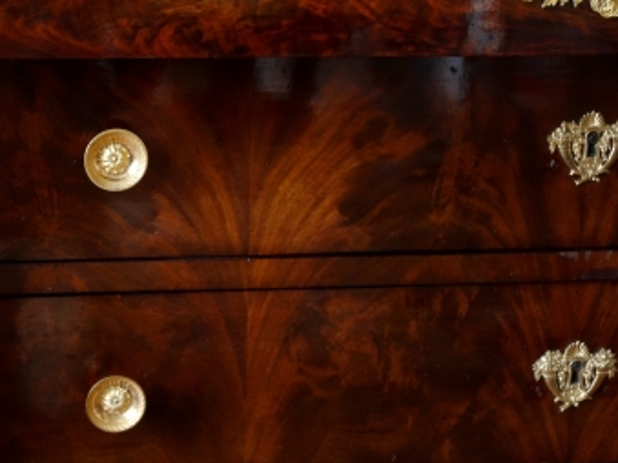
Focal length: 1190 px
1. What is the maximum extent of the gilded bronze foliage ornament seen at [575, 372] in cm? A rough figure will do.
6cm
2. I want to know how far the gilded bronze foliage ornament seen at [575, 372] is from the camera. Give it in cm. A rough figure will do.
90cm
3. Need depth of the gilt bronze keyhole escutcheon seen at [591, 144] from the camera. Give it in cm. A rough figure will do.
87cm
